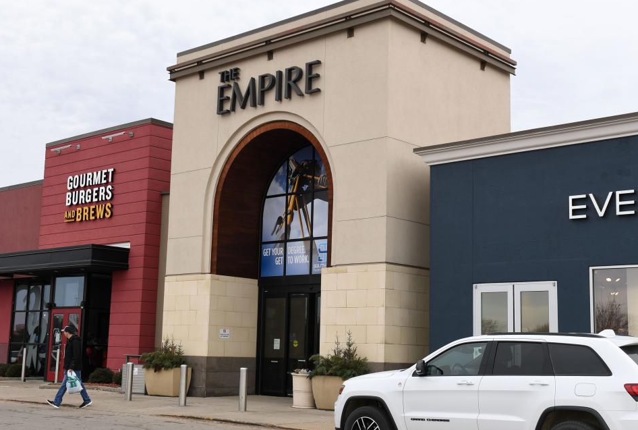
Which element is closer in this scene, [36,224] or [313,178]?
[313,178]

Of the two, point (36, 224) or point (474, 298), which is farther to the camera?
point (36, 224)

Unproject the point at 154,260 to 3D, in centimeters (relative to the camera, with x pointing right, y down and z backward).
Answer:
(-528, 147, -2645)

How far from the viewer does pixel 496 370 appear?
34.6 ft

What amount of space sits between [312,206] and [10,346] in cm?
1425

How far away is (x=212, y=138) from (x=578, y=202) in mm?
10827

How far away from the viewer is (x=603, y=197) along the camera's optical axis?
15.9 metres

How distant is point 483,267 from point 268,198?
838 centimetres

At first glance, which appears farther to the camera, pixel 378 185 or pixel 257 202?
pixel 257 202

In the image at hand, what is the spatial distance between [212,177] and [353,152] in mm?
5128

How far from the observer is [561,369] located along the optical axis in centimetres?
1010

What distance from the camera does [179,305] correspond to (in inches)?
910

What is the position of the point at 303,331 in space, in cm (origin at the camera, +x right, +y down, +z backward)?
(-41, 315, -2241)

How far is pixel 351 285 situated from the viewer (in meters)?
19.2

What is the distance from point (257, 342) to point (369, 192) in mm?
6706

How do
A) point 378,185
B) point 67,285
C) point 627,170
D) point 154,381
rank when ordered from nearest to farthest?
point 627,170
point 378,185
point 154,381
point 67,285

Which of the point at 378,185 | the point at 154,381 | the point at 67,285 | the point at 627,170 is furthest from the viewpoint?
the point at 67,285

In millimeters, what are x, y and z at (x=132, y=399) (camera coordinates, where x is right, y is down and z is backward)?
(-4782, 4738, -21082)

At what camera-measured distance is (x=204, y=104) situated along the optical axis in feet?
77.4

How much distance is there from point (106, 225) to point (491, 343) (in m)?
19.6

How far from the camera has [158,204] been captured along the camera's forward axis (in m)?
26.9

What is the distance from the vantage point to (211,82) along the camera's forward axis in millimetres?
23455

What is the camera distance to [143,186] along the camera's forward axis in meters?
26.8
